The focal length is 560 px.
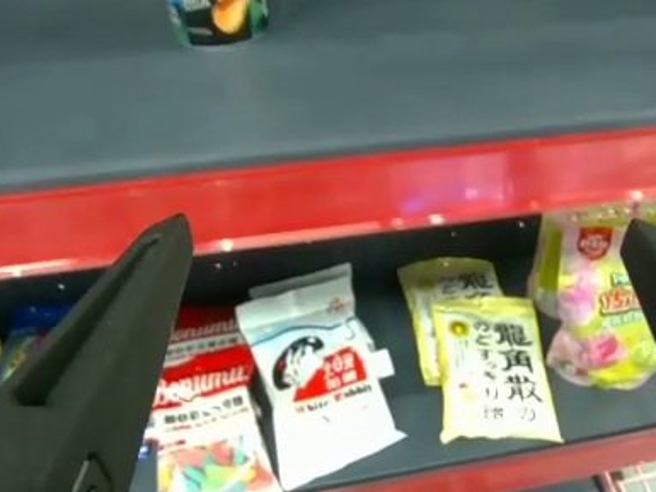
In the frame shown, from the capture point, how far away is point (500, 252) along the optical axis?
0.784 m

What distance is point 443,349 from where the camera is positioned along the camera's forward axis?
2.151ft

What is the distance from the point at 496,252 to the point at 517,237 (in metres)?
0.036

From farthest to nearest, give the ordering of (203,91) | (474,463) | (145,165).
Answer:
(474,463), (203,91), (145,165)

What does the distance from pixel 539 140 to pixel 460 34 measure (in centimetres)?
13.1

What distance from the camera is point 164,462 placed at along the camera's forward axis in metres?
0.589

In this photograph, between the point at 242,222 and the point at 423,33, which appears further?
the point at 423,33

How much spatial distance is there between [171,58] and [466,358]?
1.490 ft

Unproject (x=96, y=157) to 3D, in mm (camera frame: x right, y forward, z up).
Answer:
(-117, 295, 45)

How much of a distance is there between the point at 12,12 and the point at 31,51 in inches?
3.53

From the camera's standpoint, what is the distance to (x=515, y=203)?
302mm

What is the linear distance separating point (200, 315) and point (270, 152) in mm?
494

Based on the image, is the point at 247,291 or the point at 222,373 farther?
the point at 247,291

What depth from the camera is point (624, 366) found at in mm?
613

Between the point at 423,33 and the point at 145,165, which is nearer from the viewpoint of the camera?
the point at 145,165

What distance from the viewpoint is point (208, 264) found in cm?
72.9

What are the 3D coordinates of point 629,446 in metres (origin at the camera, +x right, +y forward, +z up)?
(0.343, 0.605, -0.229)

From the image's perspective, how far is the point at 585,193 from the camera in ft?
0.999

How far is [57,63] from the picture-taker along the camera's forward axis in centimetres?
38.9

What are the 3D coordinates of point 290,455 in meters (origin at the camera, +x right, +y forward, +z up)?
(-0.039, 0.590, -0.222)

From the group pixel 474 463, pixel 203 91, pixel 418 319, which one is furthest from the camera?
pixel 418 319

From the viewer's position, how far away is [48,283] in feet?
2.358

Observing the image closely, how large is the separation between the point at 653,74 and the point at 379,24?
7.40 inches
